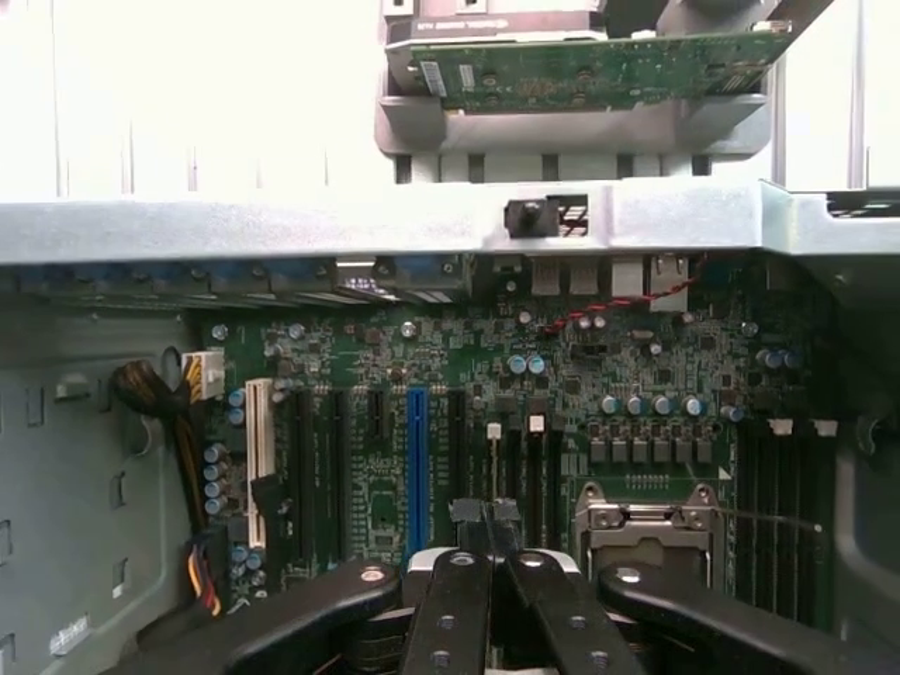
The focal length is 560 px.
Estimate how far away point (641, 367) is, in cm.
28.2
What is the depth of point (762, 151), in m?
0.292
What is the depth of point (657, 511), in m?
0.277
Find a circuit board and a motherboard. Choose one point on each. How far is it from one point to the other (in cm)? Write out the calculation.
Circuit board: at (573, 73), depth ≈ 24.3 cm
Motherboard: at (667, 411), depth ≈ 27.4 cm
Difference across the image ≈ 16.2 cm
Depth difference = 27.4 − 24.3 = 3.1 cm
Distance = √(difference across the image² + depth difference²) = √(16.2² + 3.1²) = 16.5 cm
